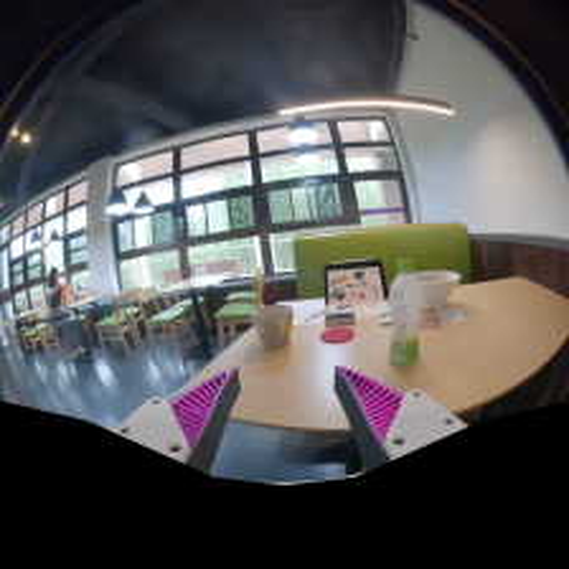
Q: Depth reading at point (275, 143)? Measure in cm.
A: 302
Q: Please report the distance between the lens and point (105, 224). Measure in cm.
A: 268
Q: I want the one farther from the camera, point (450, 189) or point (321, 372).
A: point (450, 189)
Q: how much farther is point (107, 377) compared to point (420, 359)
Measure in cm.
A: 128
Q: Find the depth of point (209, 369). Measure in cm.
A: 44
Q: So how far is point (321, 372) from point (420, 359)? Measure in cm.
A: 19
